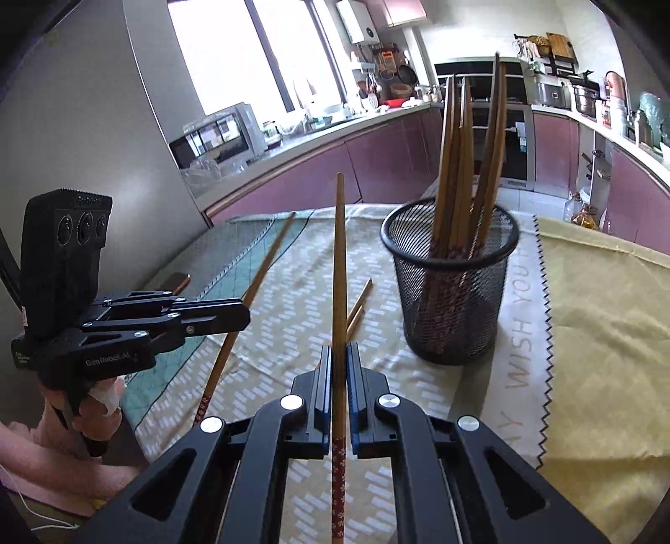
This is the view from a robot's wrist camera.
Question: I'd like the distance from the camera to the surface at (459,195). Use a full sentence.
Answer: The z-distance from the camera to the surface at (459,195) is 15.9 centimetres.

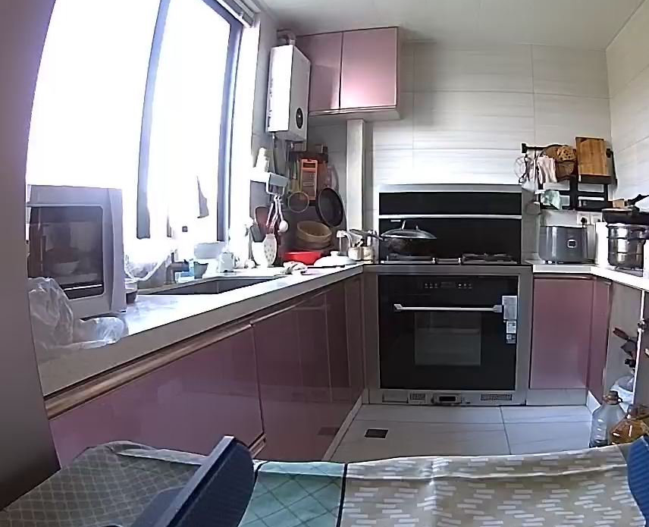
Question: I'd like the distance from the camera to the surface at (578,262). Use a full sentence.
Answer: The z-distance from the camera to the surface at (578,262) is 234.3 centimetres.

